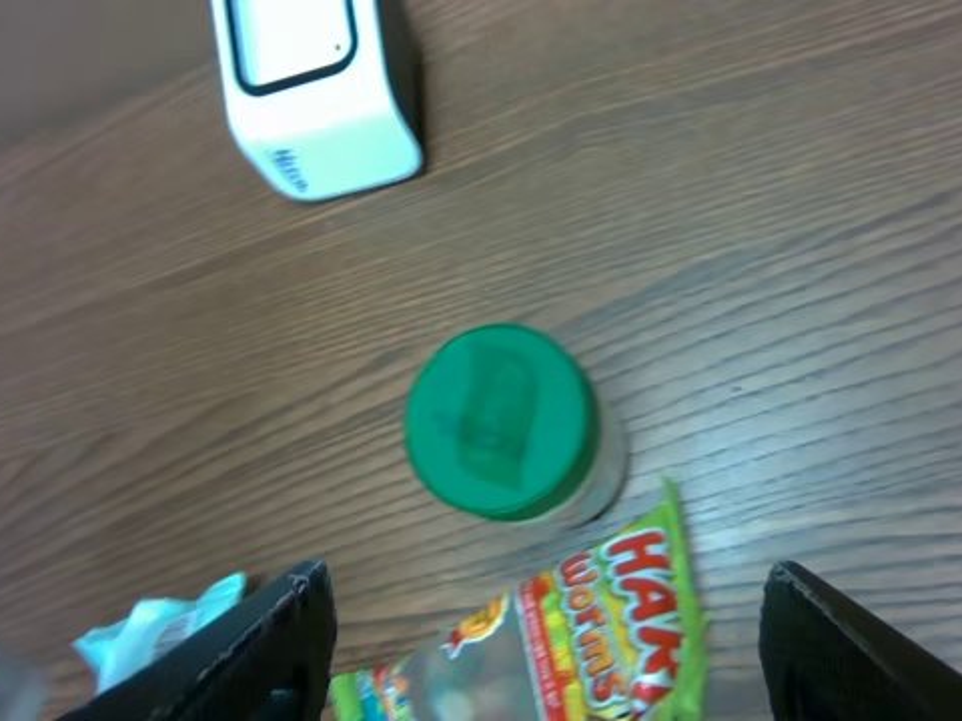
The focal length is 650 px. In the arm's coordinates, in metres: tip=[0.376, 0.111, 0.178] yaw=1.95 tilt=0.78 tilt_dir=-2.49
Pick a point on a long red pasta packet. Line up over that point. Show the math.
Long red pasta packet: at (578, 649)
Spot straight below the gripper: (651, 579)
Error right in the picture ~ -0.023 m
Error up in the picture ~ -0.023 m
Picture right, in the arm's axes = (cos(yaw), sin(yaw)) = (cos(1.95), sin(1.95)) = (-0.370, 0.929)
Picture up, in the arm's axes = (-sin(yaw), cos(yaw)) = (-0.929, -0.370)
Move = error right * picture right + error up * picture up = -0.023 * (-0.370, 0.929) + (-0.023) * (-0.929, -0.370) = (0.030, -0.013) m
Target = tip + move = (0.376, 0.111) + (0.030, -0.013) = (0.406, 0.098) m
Distance to move = sqrt(0.030**2 + (-0.013)**2) = 0.033 m
Lined up before the move (within 0.02 m)? 0.033 >= 0.02, so no
